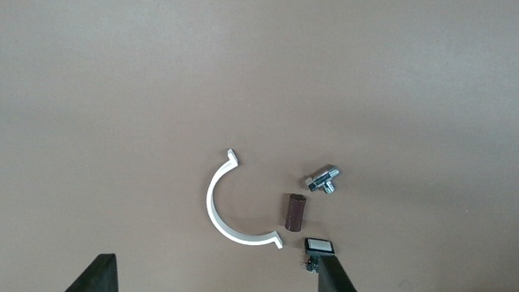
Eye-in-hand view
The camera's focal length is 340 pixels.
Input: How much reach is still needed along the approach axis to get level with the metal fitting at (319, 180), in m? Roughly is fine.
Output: 0.42 m
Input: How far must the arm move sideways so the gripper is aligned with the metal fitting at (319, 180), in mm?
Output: right 148 mm
